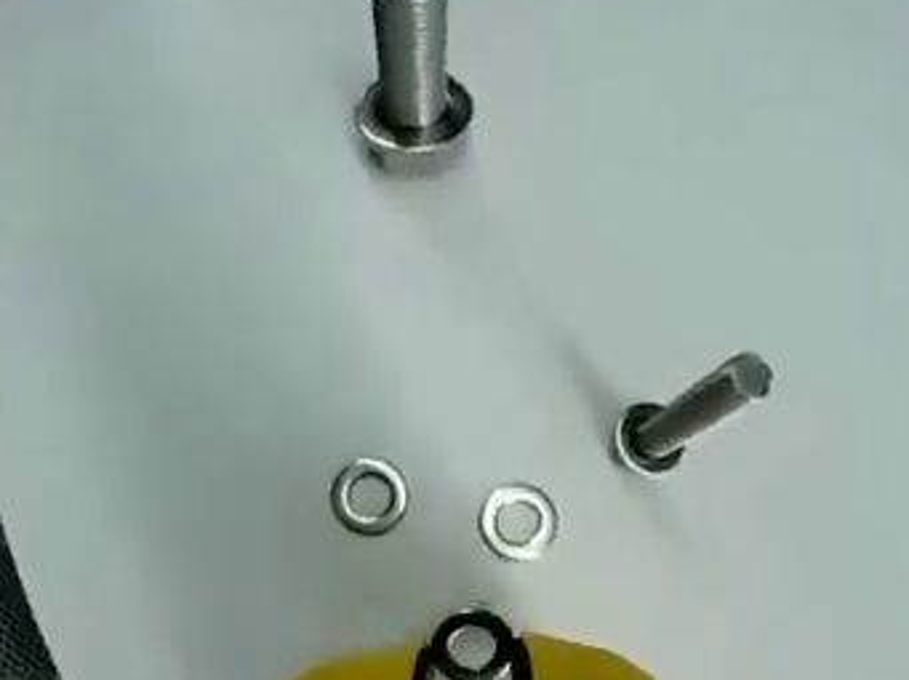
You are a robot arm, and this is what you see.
> Could you tell me the width of the washer located at (x=507, y=497)?
0.8 in.
> Could you estimate how far the washer located at (x=507, y=497) is from the camera?
5.7 in.
